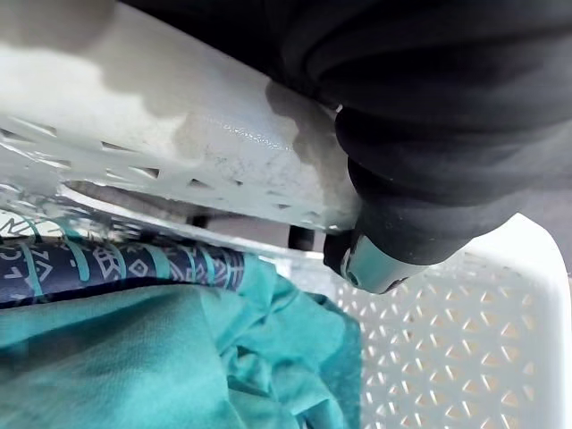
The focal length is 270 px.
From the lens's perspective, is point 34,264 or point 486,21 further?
point 34,264

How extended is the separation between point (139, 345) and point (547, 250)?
0.19 meters

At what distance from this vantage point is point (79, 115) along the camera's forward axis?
0.06 metres

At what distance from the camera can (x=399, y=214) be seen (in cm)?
6.7

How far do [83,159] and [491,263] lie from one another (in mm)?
174

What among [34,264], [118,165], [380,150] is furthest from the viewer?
[34,264]

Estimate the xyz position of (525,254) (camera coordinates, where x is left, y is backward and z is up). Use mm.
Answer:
(-114, -132, -15)

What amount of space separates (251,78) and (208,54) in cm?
1.1

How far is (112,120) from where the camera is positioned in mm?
64

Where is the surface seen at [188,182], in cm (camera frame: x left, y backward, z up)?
(3.2, -8.3, 1.2)

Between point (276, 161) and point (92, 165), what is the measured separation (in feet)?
0.20

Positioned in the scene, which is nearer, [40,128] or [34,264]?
[40,128]

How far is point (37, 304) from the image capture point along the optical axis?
0.10 metres

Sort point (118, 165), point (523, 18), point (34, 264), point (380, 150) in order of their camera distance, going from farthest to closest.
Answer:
1. point (34, 264)
2. point (118, 165)
3. point (380, 150)
4. point (523, 18)

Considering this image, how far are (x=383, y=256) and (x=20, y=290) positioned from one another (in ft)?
0.42

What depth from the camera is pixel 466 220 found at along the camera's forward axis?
65 mm

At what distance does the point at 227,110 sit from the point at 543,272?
166 millimetres

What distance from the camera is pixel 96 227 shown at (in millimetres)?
148

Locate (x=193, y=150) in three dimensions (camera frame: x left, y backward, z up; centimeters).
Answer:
(2.6, -7.0, 1.9)

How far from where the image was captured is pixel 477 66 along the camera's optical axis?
0.04m

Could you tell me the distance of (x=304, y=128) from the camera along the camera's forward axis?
0.07 meters

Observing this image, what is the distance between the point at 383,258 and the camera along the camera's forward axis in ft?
0.26

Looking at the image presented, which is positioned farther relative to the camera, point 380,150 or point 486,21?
point 380,150
